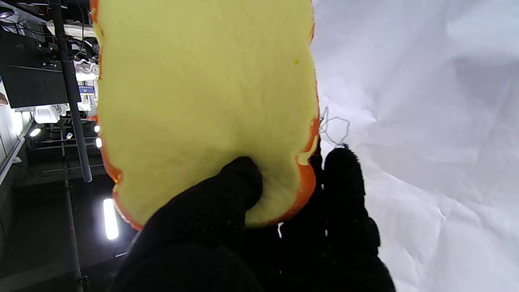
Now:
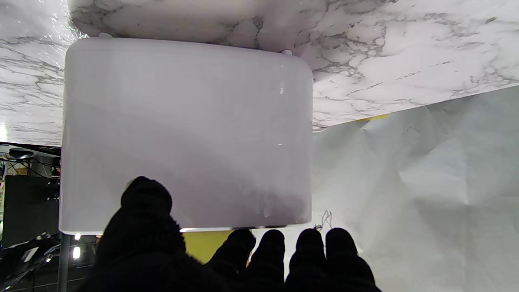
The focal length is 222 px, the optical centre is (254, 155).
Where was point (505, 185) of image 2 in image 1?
out of view
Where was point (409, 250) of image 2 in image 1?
[431, 114]
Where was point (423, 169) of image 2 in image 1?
[482, 16]
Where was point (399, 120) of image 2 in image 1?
out of view
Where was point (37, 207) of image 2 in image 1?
[36, 72]
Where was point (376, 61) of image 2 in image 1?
out of view
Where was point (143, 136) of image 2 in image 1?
out of view
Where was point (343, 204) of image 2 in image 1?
[366, 67]
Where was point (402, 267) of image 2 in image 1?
[417, 132]
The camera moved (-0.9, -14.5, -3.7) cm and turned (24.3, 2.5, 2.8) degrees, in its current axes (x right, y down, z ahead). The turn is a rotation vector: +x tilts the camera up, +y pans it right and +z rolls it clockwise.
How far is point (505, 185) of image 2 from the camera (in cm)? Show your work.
In image 1: out of view, so can't triangulate
Depth ≈ 49.1 cm
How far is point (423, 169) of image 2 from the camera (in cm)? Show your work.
In image 1: (482, 16)
Lens distortion: too large to triangulate
Depth ≈ 63.0 cm
